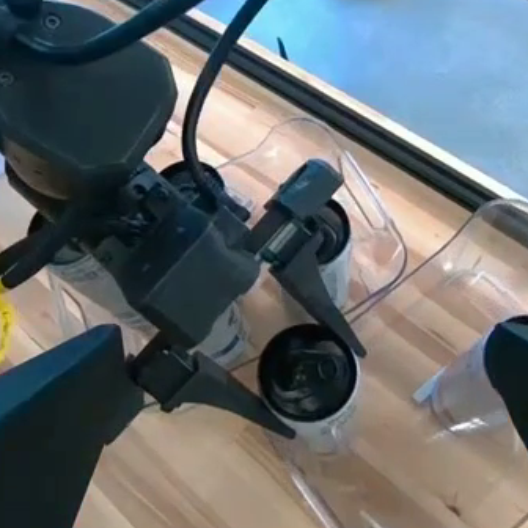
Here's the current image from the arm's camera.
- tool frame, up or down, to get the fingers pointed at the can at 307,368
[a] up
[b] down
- [b]
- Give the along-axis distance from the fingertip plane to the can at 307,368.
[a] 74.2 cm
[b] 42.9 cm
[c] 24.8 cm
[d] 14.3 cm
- [d]
